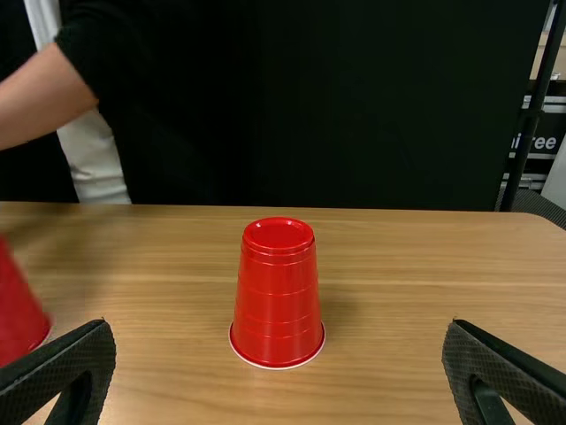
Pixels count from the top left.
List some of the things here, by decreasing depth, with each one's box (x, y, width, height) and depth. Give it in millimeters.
1. black metal pole: [501, 0, 65, 212]; 937 mm
2. black fabric panel: [249, 0, 299, 211]; 801 mm

